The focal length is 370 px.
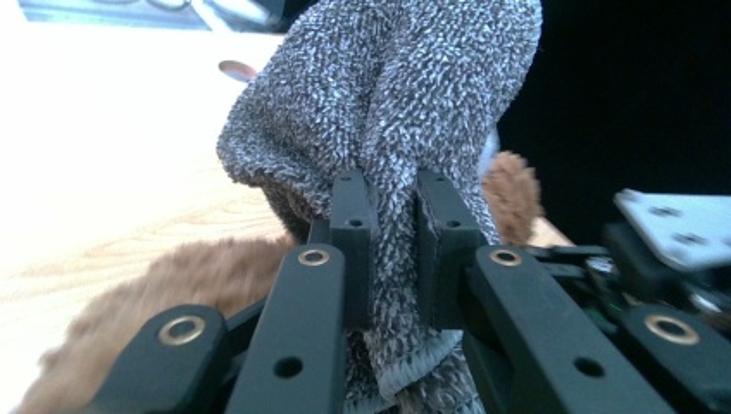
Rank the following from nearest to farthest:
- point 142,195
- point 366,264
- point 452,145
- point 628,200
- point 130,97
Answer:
point 366,264 < point 452,145 < point 628,200 < point 142,195 < point 130,97

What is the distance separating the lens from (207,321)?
62mm

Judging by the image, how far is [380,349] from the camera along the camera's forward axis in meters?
0.094

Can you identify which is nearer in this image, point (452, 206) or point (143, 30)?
point (452, 206)

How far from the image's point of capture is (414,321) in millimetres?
95

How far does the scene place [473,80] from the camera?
0.352 feet

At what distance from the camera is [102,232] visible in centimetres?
24.1

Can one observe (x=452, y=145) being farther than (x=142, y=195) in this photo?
No

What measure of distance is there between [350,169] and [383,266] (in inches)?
1.20

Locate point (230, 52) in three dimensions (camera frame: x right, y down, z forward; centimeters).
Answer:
(-16.5, -19.0, 45.9)

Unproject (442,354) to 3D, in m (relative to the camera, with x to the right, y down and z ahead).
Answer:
(0.020, 0.037, 0.094)

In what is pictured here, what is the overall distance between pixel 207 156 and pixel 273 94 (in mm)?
228

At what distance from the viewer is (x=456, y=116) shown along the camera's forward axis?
0.109 m

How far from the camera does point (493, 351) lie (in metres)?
0.070

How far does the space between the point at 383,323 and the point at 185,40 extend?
46.0 cm

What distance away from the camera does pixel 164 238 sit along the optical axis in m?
0.257

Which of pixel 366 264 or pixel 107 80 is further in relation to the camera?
pixel 107 80

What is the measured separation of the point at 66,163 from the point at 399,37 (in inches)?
10.61

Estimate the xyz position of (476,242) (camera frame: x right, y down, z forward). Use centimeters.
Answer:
(2.5, 0.8, 8.3)

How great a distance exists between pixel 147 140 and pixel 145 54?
138mm

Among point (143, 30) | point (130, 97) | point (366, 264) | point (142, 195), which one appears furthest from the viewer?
point (143, 30)

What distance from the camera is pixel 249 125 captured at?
0.429 feet

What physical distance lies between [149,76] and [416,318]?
0.384 meters
